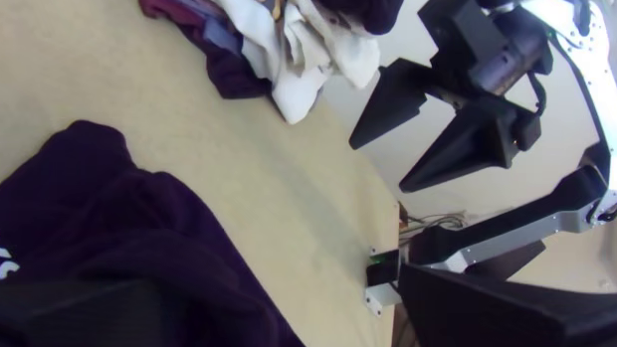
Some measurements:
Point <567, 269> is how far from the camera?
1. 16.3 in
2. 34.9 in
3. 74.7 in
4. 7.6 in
3.
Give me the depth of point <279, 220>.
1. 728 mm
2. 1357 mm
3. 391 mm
3.
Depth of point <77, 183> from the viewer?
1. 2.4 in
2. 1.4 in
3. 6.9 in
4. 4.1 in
3.
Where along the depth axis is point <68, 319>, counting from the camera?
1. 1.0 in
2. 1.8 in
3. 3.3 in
2.
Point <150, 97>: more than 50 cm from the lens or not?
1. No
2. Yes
1.
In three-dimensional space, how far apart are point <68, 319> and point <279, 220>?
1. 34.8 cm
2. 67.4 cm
1.
